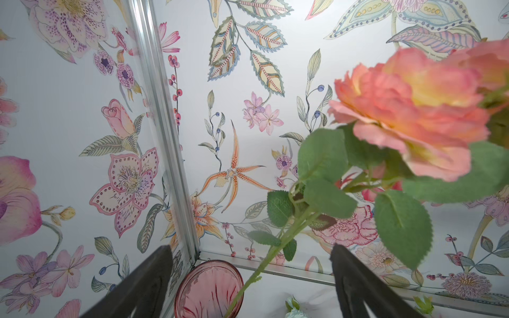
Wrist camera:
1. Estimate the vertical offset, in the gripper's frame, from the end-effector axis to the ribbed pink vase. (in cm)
down by 21.5
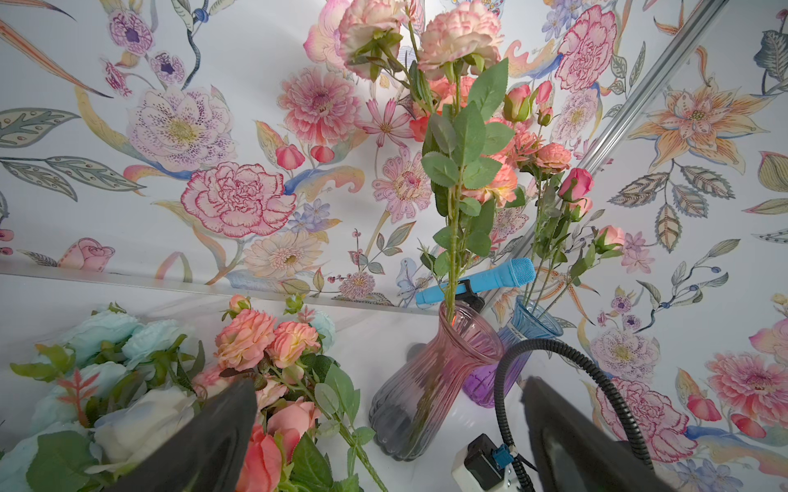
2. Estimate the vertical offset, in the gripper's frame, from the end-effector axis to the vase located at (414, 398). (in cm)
down by 26.3
